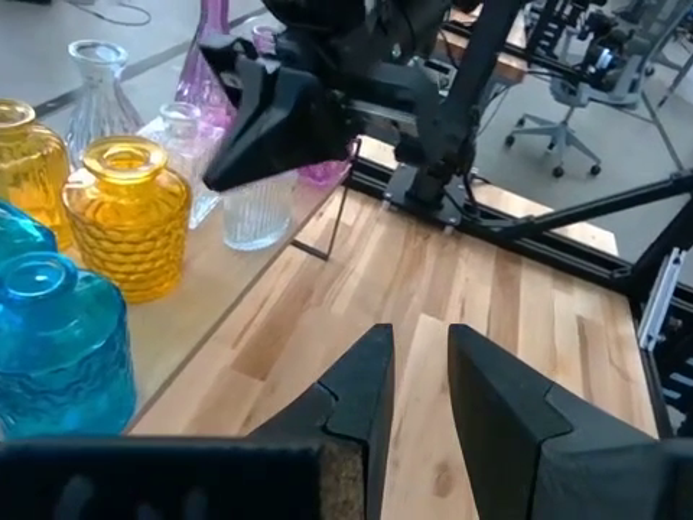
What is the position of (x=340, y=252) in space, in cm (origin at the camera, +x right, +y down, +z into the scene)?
(-0.8, -1.1, 64.4)

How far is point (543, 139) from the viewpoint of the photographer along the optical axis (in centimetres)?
330.2

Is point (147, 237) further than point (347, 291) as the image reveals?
No

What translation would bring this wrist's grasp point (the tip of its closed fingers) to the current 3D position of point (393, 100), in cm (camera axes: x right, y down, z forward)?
(0.5, -10.1, 13.0)

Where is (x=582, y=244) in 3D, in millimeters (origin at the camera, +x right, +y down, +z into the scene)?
(399, -26, 759)

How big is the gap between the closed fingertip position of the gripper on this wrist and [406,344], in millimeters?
453

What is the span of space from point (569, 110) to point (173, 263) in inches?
145.64

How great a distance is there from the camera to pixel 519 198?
2.788 ft

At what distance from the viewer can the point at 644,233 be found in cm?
229.4

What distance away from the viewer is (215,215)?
41.6 cm

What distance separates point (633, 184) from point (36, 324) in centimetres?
363.6

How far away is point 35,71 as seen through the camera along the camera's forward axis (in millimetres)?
2393

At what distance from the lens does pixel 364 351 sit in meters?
0.087

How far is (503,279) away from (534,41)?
4.866 ft

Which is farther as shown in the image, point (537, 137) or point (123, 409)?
point (537, 137)

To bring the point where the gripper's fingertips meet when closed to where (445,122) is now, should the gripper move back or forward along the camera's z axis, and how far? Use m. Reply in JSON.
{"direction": "forward", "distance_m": 0.138}

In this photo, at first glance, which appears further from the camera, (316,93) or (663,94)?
(663,94)

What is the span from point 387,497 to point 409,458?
0.044 meters

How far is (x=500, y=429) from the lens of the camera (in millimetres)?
70

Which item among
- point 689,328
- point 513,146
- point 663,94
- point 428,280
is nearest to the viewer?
point 428,280

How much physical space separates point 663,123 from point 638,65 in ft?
5.888

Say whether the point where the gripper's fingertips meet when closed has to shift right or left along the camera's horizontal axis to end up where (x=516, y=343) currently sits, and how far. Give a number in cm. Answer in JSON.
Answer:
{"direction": "right", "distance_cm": 20.1}

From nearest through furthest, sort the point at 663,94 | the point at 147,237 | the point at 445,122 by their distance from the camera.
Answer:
the point at 445,122 → the point at 147,237 → the point at 663,94

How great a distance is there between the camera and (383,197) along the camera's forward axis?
740 millimetres

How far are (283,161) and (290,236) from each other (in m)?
0.152

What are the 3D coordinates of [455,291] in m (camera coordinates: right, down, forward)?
(0.151, 0.043, 0.637)

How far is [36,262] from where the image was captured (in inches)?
8.22
